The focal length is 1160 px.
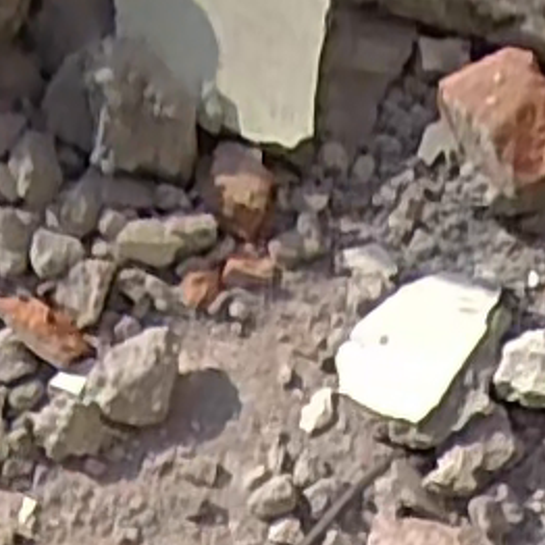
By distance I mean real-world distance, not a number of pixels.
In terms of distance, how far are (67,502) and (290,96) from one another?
0.278 metres

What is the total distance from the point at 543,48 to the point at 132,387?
343mm

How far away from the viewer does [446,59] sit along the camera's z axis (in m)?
0.771

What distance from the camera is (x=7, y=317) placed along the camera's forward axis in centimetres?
67.6

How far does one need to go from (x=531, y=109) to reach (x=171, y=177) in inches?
8.64

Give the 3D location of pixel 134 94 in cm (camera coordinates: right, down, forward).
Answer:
(-8.0, -10.1, 69.1)

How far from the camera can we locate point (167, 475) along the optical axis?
642 mm

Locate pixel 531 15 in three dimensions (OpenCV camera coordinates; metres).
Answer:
(0.162, -0.159, 0.747)

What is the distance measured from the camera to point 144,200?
2.352 ft

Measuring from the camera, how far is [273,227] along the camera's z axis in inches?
28.42

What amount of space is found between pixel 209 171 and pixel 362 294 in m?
0.122

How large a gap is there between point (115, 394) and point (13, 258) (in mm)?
110

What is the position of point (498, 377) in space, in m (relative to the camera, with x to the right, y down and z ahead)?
(0.125, 0.058, 0.640)

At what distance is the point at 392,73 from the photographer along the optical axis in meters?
0.762

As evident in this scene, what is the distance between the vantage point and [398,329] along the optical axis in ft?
2.134

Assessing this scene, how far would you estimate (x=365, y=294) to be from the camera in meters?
0.684

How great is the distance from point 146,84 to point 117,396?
19.1cm

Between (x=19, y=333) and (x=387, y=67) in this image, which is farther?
(x=387, y=67)

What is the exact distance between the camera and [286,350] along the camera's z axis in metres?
0.685
